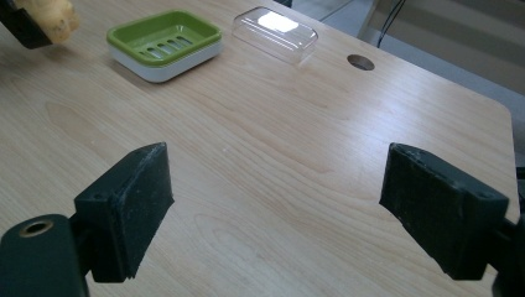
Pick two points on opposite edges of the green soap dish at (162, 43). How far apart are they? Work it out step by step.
Physical span ≈ 13.7 cm
Edges: (117, 60), (219, 30)
Apparent span = sqrt((219 - 117)^2 + (60 - 30)^2) = 106 px
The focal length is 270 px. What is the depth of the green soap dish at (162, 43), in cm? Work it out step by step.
Distance from the camera = focal length * physical span / apparent span = 270 * 13.7 / 106 = 34.9 cm
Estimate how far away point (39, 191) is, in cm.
21.6
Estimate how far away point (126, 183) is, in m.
0.067
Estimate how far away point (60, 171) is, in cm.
23.0
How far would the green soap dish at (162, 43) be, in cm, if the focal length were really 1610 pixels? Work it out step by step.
Distance from the camera = focal length * physical span / apparent span = 1610 * 13.7 / 106 = 208.1 cm
